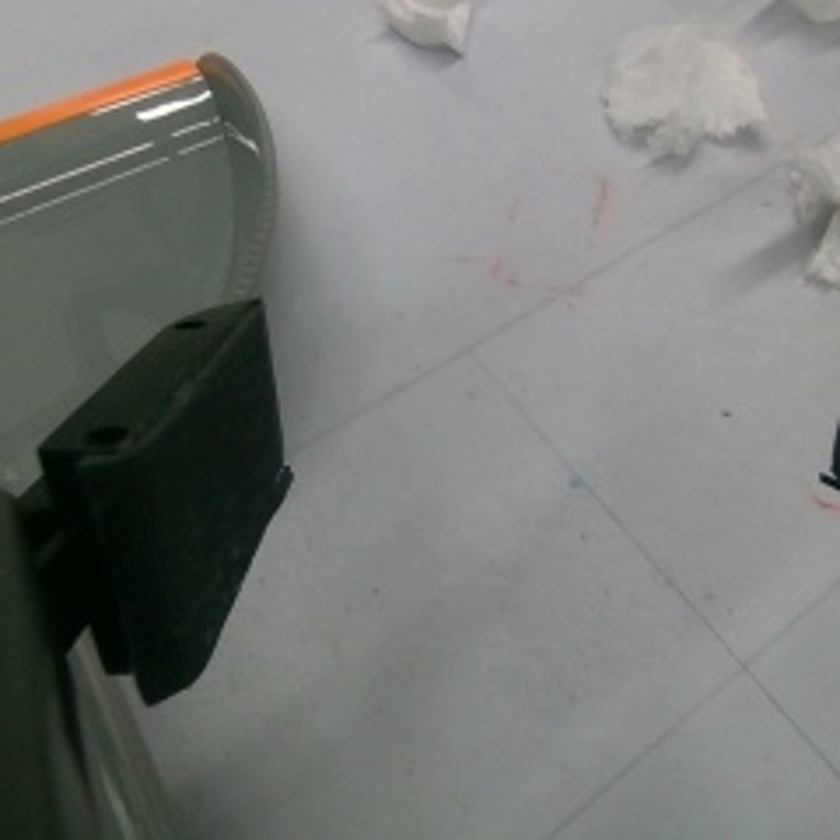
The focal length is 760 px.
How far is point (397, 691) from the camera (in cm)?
14.4
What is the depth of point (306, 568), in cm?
15.6
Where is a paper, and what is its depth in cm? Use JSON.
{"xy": [680, 96], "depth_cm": 22.7}
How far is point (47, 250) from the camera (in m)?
0.196
